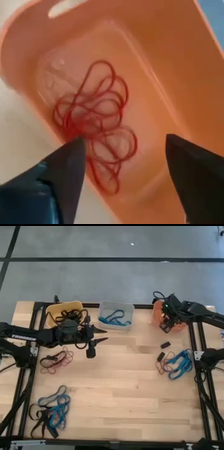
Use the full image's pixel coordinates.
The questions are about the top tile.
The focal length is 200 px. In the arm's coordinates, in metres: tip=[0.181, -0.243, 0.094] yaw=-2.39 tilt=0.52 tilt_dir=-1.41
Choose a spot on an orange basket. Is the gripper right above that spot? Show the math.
Orange basket: at (204, 106)
Where the gripper would land: (84, 136)
Gap right in the image ~ 0.111 m
Gap up in the image ~ 0.029 m
Image right, in the arm's axes = (cos(yaw), sin(yaw)) = (cos(-2.39), sin(-2.39)) = (-0.731, -0.683)
Image up, in the arm's axes = (-sin(yaw), cos(yaw)) = (0.683, -0.731)
Move = gap right * image right + gap up * image up = 0.111 * (-0.731, -0.683) + 0.029 * (0.683, -0.731) = (-0.061, -0.097) m
Target = tip + move = (0.181, -0.243) + (-0.061, -0.097) = (0.120, -0.340) m
Length of the move = sqrt((-0.061)**2 + (-0.097)**2) = 0.115 m
Lined up (within 0.02 m)? 0.115 >= 0.02, so no
